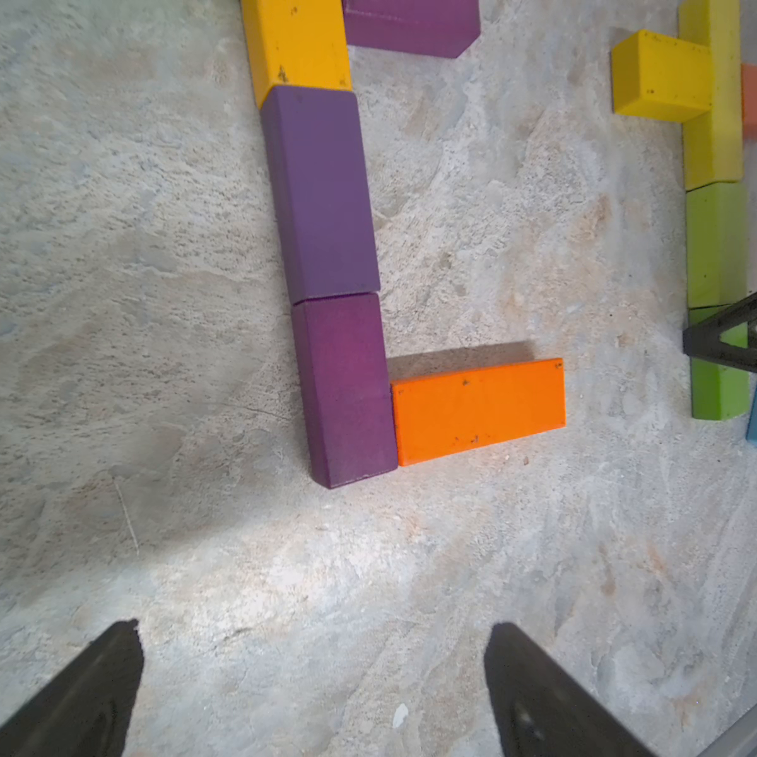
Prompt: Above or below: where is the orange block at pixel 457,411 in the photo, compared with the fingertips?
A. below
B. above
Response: B.

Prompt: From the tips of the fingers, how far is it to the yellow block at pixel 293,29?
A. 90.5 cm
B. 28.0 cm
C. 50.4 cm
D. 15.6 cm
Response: D.

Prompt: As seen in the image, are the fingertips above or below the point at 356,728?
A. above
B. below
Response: A.

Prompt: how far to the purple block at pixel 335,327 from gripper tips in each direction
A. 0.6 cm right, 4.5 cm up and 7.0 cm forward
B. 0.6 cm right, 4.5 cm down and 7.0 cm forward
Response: A.

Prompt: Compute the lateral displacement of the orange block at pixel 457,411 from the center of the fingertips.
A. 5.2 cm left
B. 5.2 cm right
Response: B.

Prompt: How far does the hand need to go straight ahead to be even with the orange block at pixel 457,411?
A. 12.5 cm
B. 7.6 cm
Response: B.

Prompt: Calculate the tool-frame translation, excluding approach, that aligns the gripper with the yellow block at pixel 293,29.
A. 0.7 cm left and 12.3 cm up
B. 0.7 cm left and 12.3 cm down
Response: A.

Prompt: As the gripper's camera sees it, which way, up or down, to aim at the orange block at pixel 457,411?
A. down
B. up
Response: B.

